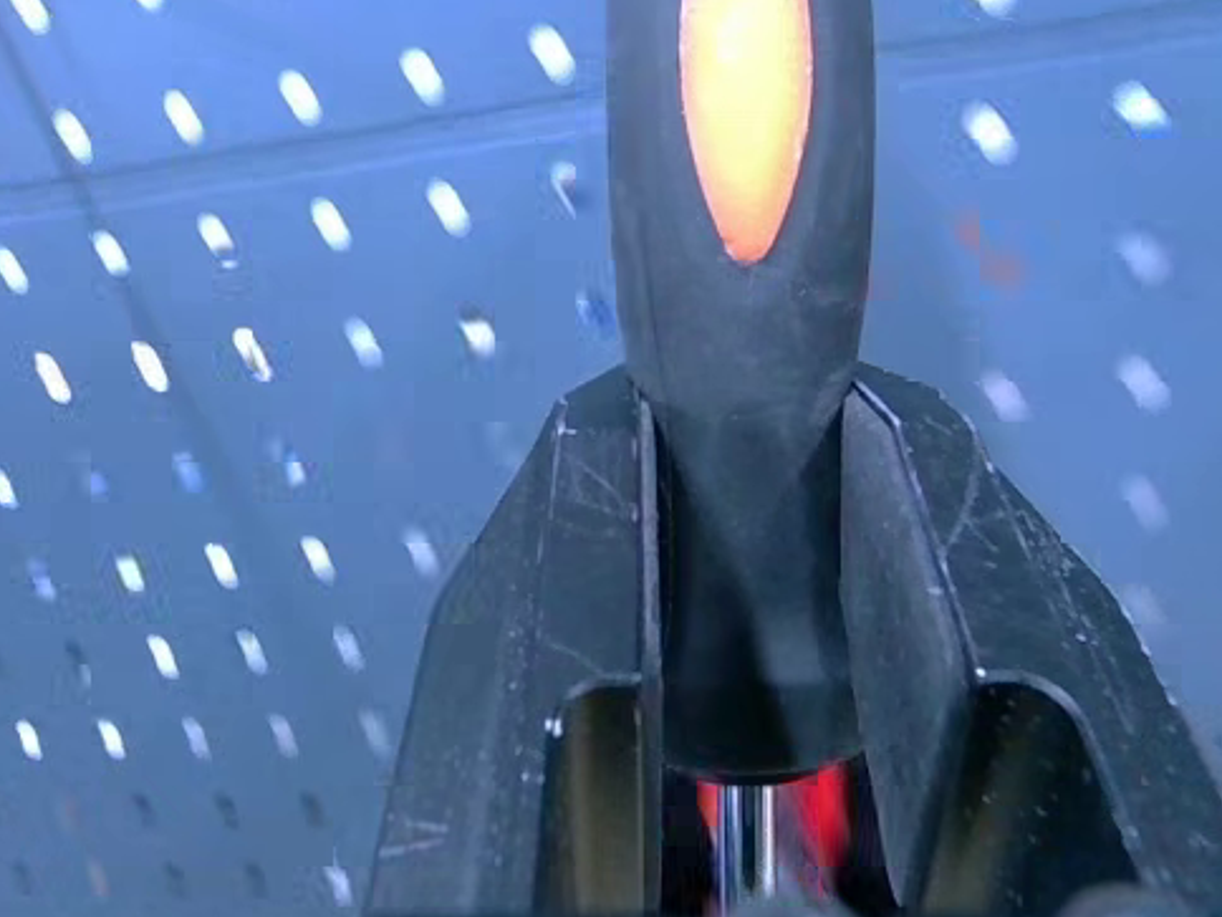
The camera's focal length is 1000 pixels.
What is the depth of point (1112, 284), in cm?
17.5
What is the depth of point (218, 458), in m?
0.21
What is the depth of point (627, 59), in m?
0.08
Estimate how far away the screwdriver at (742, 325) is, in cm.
8.3
